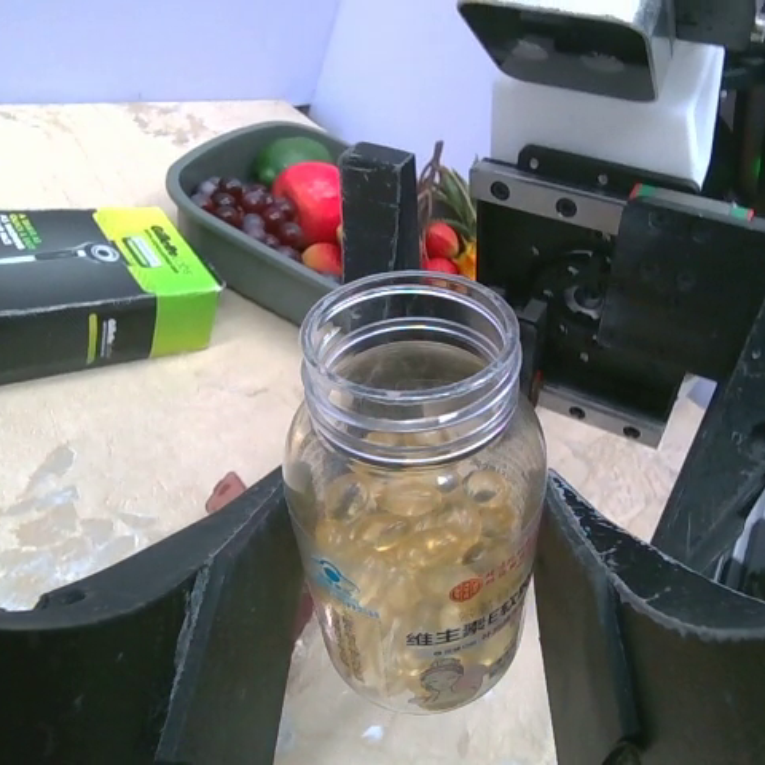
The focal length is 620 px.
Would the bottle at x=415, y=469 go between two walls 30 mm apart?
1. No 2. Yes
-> 1.
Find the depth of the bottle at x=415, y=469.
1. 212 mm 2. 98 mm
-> 2.
